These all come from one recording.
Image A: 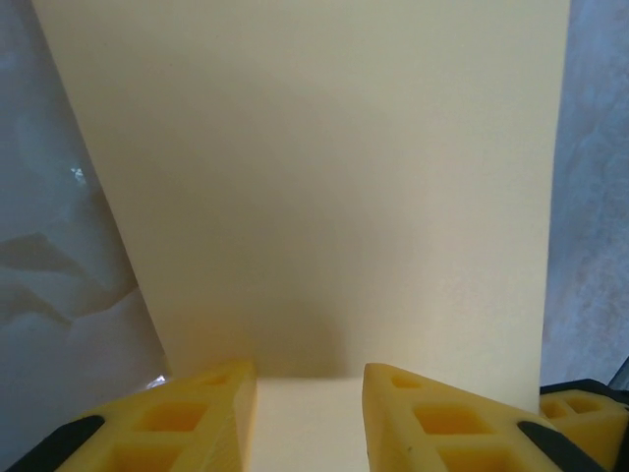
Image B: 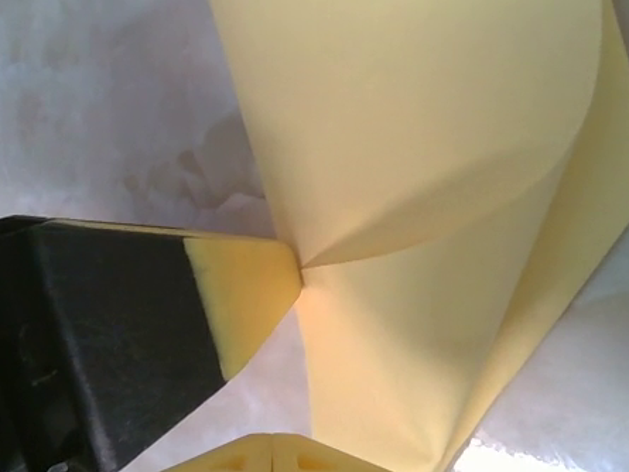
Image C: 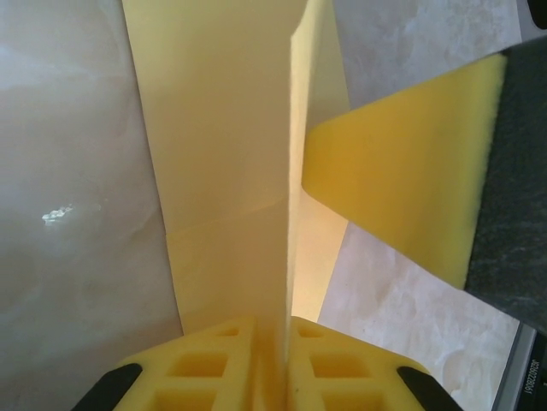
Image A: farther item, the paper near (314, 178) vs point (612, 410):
point (612, 410)
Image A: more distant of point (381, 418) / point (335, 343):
point (335, 343)
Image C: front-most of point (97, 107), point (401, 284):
point (97, 107)
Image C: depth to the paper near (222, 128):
0.089 m
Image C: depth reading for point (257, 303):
0.086 m
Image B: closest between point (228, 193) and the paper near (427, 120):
the paper near (427, 120)
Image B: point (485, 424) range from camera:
0.127 m
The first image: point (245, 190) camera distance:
0.090 m
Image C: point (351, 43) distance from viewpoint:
0.150 m
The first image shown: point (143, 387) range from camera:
0.096 m
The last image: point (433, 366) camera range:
0.190 m
